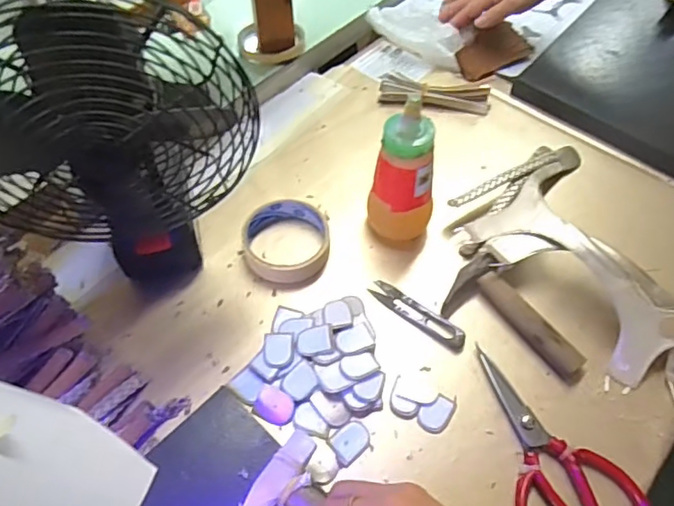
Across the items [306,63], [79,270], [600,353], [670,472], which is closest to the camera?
[600,353]

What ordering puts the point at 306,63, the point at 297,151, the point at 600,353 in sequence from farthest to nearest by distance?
1. the point at 306,63
2. the point at 297,151
3. the point at 600,353

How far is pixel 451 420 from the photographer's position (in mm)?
461

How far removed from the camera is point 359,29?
741 millimetres

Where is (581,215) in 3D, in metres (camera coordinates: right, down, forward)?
(0.269, -0.042, 0.608)

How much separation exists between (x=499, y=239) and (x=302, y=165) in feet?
0.754

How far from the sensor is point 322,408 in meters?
0.461

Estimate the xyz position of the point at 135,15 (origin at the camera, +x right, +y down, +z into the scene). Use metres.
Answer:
(-0.120, -0.142, 0.330)

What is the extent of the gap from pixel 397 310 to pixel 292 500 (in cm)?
19.5

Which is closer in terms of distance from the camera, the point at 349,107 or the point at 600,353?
the point at 600,353

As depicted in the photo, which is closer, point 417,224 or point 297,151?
point 417,224

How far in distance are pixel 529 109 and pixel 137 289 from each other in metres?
0.498

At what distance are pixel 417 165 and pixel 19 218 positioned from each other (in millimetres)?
320

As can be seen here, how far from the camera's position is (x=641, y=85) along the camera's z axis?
2.258 ft

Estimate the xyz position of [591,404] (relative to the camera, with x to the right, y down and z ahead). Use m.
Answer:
(0.217, 0.129, 0.471)

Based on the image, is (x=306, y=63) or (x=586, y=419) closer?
(x=586, y=419)

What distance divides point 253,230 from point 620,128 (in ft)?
1.482

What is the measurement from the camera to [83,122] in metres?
0.346

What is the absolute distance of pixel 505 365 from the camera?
0.486m

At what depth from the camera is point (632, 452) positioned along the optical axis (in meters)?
0.448

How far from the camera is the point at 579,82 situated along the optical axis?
0.694 m

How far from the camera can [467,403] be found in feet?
1.537

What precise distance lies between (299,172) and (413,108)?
19.2 cm
